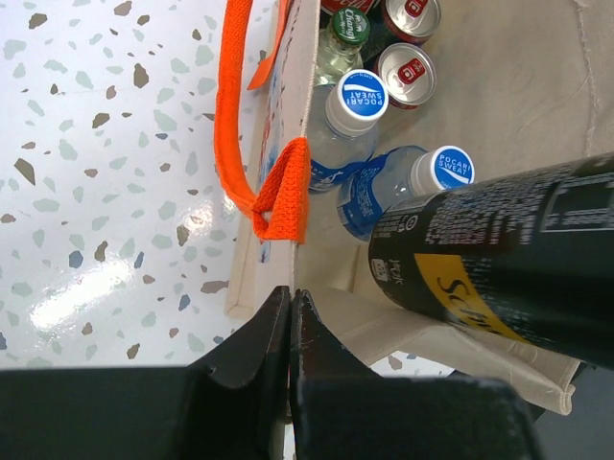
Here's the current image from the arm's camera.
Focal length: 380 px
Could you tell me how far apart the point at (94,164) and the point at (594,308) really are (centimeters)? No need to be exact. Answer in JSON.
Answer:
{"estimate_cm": 39}
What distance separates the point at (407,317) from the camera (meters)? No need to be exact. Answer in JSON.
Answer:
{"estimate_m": 0.16}
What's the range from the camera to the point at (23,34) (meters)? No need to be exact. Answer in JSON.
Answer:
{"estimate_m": 0.34}
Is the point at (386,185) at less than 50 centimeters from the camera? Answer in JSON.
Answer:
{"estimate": true}
